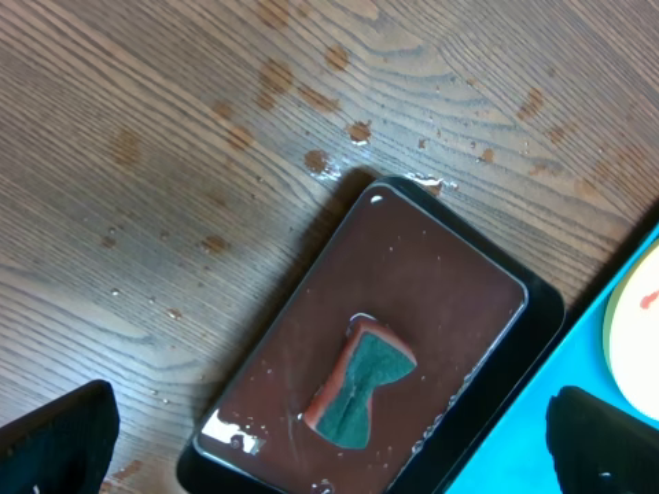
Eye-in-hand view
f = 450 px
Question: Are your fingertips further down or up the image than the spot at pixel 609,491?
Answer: up

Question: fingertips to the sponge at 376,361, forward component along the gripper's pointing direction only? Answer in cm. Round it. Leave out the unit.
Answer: 19

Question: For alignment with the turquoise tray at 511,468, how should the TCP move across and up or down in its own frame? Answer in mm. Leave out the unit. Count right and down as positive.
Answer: 161, 285

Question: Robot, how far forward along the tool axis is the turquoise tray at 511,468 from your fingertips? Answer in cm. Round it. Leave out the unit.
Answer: 20

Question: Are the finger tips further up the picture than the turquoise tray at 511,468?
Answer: yes

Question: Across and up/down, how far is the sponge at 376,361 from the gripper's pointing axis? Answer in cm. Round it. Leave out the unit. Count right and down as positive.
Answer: 3, 15

